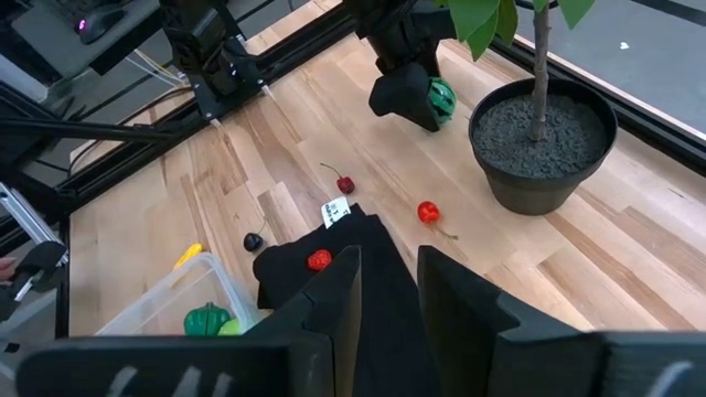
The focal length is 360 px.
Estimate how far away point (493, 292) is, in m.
0.073
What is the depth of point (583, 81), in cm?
44.5
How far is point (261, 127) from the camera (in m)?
0.598
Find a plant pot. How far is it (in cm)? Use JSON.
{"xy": [531, 196], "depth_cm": 33.6}
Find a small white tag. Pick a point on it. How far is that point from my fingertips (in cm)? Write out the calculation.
Where the fingertips would meet: pixel (395, 259), depth ≈ 10.9 cm
Small white tag: pixel (334, 210), depth ≈ 46.0 cm
Ahead = object depth - fingertip depth = 46.0 - 10.9 = 35.1 cm
Right of the fingertips ≈ -4.4 cm
Down from the fingertips ≈ -0.4 cm
Total distance = √(ahead² + right² + down²) = √(35.1² + (-4.4)² + (-0.4)²) = 35.4 cm
